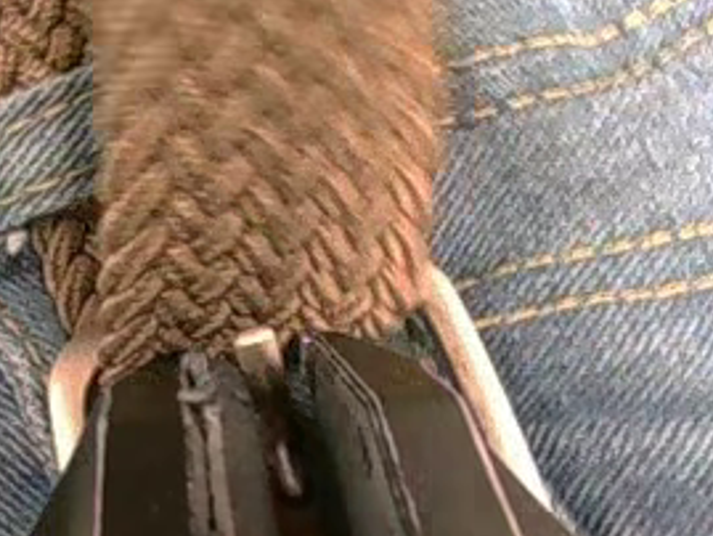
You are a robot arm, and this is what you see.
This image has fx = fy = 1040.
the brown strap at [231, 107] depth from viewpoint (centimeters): 8
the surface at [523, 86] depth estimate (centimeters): 13
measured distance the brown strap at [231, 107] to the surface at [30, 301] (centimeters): 4
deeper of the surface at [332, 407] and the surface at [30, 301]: surface at [30, 301]
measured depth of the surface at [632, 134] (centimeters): 13
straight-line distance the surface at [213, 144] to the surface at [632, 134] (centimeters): 6
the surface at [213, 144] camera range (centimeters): 8
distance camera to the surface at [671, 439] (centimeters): 11
